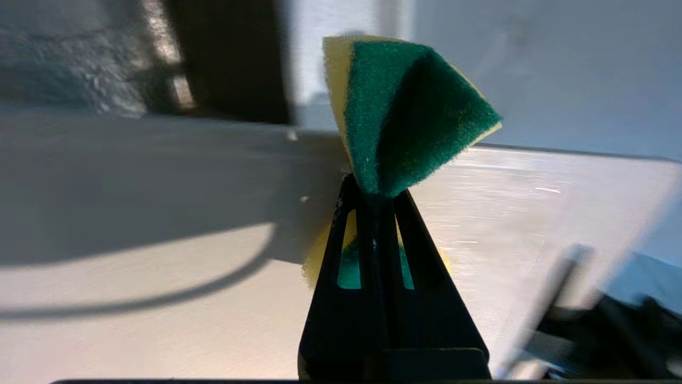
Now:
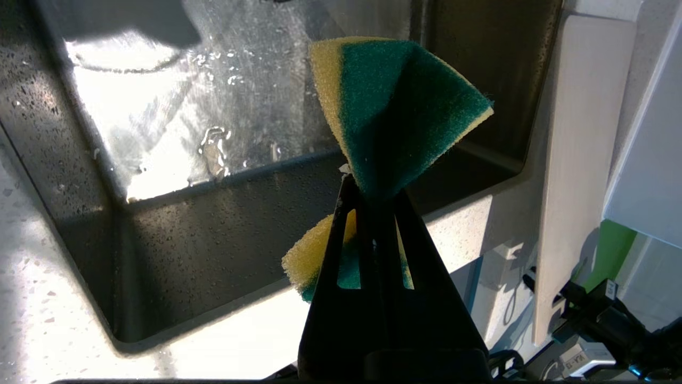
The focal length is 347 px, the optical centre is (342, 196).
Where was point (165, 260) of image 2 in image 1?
out of view
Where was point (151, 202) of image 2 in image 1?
out of view
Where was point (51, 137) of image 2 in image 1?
out of view
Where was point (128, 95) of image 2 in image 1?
out of view
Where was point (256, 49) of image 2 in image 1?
out of view
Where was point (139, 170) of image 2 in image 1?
out of view
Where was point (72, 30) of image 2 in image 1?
out of view
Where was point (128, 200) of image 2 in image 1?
out of view
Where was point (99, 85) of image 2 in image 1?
out of view
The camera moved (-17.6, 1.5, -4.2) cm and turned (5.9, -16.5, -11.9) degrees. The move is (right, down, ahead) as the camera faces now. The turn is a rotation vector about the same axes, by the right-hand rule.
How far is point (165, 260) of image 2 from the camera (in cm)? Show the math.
In image 1: out of view, so can't triangulate
Estimated depth: about 33.8 cm
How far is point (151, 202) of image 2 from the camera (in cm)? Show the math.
In image 1: out of view, so can't triangulate
Estimated depth: about 41.6 cm
